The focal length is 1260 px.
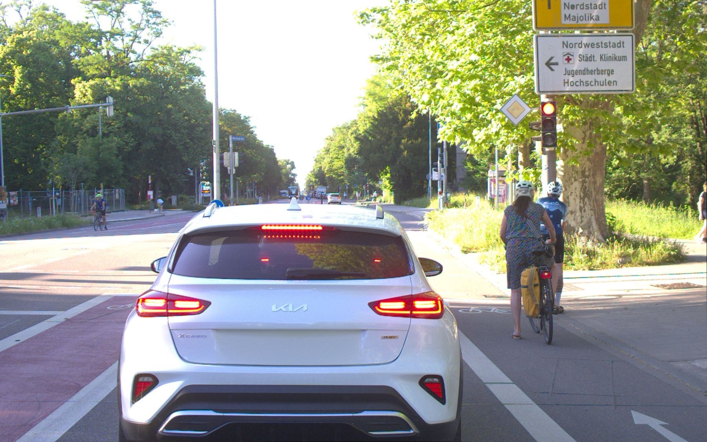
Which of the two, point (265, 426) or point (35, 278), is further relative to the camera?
point (35, 278)

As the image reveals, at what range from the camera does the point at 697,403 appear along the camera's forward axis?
9.82 meters

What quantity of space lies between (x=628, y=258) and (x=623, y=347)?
11663mm

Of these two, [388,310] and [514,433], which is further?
[514,433]

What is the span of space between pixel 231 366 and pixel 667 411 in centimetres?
441

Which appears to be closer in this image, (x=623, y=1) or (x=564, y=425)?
(x=564, y=425)

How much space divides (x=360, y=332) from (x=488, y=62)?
18806 millimetres

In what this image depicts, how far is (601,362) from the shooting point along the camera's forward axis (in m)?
11.9

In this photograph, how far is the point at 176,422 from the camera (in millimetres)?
6151

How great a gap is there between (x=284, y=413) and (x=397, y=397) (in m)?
0.55

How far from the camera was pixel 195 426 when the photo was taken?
20.3 ft

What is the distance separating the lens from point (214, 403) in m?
6.09

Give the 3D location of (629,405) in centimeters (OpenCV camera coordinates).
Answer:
(212, 143, 963)

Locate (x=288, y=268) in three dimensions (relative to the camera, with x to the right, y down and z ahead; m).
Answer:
(-0.31, 0.25, 6.23)

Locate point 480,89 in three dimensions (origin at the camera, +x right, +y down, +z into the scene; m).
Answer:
(2.41, -2.34, 23.46)

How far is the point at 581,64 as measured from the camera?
72.8 ft

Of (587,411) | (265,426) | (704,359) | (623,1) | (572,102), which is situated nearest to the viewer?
(265,426)

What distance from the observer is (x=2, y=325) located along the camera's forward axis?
14839 mm

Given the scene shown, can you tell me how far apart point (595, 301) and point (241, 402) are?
12.6 m

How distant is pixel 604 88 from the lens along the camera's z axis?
22.3 meters

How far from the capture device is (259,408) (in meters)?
6.19

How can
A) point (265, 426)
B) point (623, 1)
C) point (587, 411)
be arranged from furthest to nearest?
point (623, 1), point (587, 411), point (265, 426)

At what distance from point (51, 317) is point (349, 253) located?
394 inches
